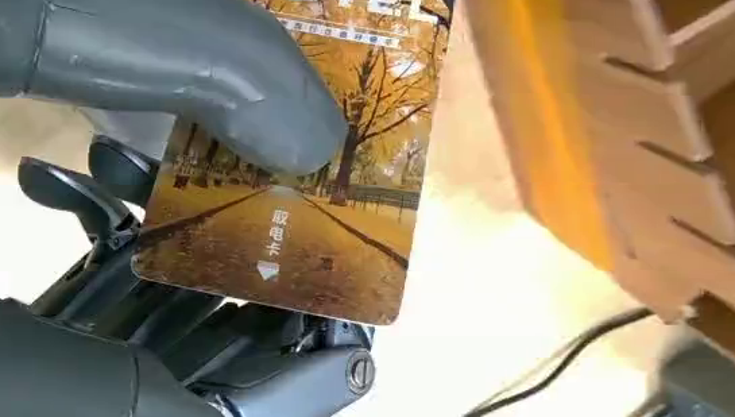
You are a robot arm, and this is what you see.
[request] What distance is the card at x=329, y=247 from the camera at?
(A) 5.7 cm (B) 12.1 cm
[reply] (B)
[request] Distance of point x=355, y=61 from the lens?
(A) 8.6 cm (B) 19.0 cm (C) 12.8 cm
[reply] (C)
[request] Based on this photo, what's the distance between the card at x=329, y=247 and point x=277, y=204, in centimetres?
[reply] 1.4 cm.
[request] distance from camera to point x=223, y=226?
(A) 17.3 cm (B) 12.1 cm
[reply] (B)
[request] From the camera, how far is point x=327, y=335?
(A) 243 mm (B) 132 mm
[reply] (B)
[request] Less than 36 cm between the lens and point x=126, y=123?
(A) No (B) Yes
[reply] (B)
